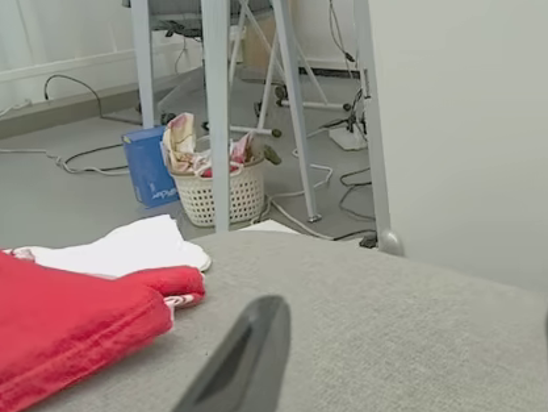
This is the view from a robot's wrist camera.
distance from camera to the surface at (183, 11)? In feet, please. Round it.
9 feet.

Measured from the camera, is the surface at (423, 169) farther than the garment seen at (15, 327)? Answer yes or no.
Yes.

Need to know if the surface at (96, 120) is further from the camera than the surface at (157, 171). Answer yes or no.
Yes.

